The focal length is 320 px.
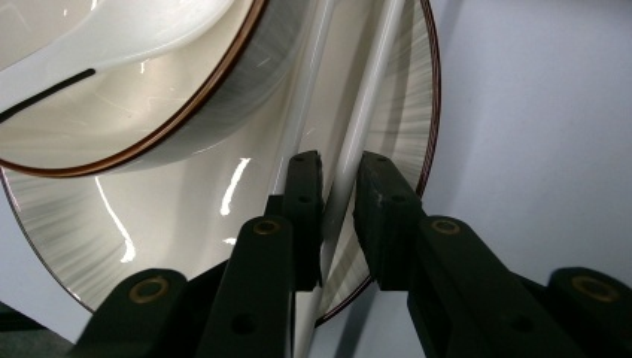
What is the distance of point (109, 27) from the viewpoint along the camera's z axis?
4.05 inches

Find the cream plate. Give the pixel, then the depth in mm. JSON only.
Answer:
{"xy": [187, 217], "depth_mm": 145}

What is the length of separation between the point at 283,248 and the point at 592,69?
119 mm

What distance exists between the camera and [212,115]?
0.225ft

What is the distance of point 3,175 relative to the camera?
139 millimetres

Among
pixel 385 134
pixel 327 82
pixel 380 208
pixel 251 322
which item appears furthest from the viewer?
pixel 327 82

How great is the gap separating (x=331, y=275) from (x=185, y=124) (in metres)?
0.06

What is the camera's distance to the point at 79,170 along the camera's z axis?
71 millimetres

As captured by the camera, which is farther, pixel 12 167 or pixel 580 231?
pixel 580 231

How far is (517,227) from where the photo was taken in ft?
0.38

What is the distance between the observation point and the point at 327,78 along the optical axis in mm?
124

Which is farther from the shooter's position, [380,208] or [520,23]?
[520,23]

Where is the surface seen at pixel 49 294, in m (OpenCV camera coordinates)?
(-0.149, 0.064, 0.179)

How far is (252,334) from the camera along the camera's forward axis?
4.9 centimetres

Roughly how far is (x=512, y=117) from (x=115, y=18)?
0.458ft

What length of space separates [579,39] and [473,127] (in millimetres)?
43

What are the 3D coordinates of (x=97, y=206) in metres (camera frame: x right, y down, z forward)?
(-0.103, 0.013, 0.152)

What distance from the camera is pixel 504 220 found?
4.64 inches
